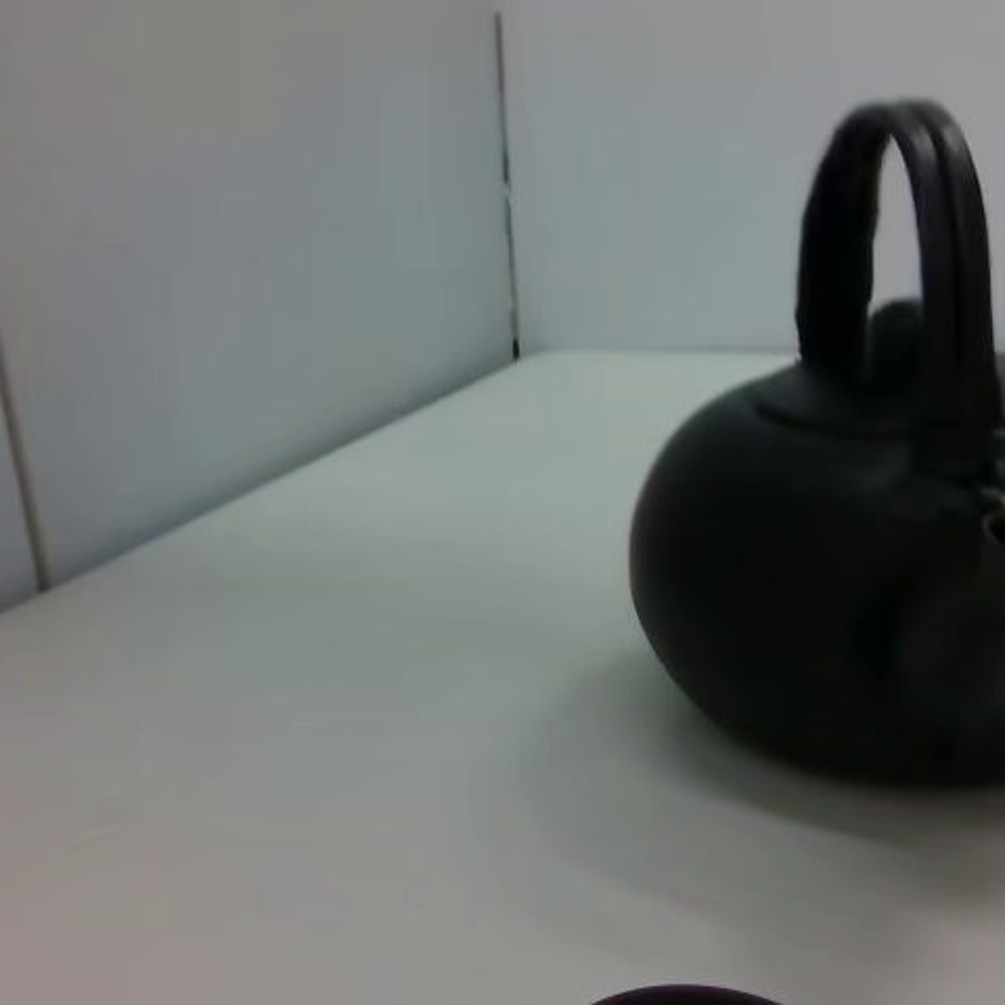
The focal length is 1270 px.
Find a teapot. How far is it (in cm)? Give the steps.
Location: (849, 608)
Edges: (853, 114), (853, 777)
Size in pixels = 777 - 114 = 663 px
Real size ≈ 15.7 cm
Distance from the camera = focal length × real size / size in pixels = 1270 × 15.7 / 663 = 30.1 cm
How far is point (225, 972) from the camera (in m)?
0.268
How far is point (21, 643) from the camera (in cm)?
44.4
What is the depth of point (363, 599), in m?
0.450
